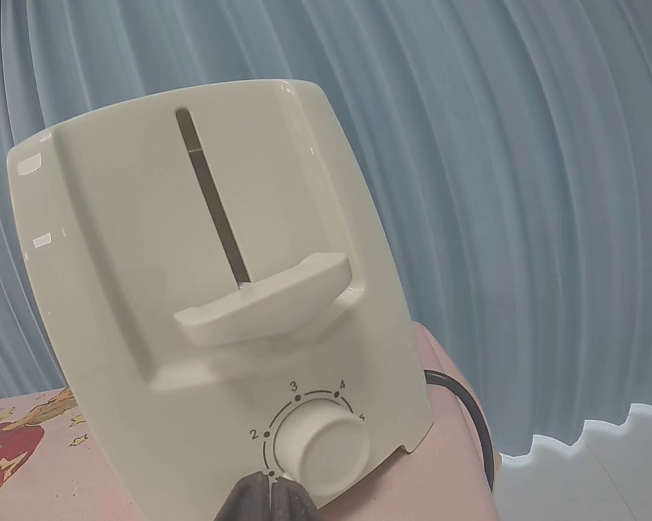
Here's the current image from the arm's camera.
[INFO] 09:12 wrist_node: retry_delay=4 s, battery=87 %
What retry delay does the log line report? The log line reports a retry delay of 4 s.
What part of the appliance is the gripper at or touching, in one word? Knob
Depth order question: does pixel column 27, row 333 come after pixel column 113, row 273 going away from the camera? yes
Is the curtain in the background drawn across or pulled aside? The curtain is drawn across the background.
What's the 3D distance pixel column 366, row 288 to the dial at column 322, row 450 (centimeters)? around 5.8 centimetres
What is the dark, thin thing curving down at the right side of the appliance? It is a black power cord.
